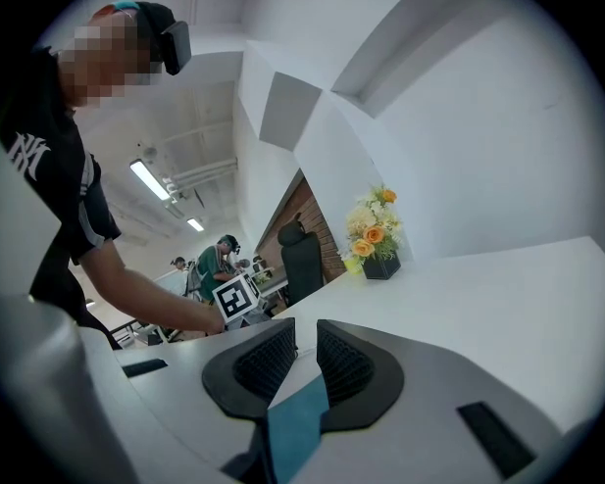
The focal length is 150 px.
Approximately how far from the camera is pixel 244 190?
2570 mm

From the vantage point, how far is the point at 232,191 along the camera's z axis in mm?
3605

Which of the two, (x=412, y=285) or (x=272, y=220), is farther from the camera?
(x=272, y=220)

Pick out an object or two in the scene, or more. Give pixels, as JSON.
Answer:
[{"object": "teal notebook", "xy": [296, 429]}]

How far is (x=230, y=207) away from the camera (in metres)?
4.400

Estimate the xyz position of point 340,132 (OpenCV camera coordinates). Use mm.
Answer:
(143, -419, 487)

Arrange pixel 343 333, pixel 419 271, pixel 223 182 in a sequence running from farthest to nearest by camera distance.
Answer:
pixel 223 182, pixel 419 271, pixel 343 333

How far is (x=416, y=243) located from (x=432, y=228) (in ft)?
0.431

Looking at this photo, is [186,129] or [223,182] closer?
[186,129]

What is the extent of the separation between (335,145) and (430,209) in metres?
0.450

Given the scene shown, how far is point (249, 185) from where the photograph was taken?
2.152m

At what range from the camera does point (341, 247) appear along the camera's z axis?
779 mm

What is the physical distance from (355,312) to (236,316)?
0.273 metres

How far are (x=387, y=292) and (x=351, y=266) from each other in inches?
9.44

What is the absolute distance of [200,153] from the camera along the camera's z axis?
7.031 feet

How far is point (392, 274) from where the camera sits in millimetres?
418

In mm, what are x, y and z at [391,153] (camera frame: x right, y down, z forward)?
(342, -347, 477)

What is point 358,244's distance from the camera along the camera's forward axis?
0.303m
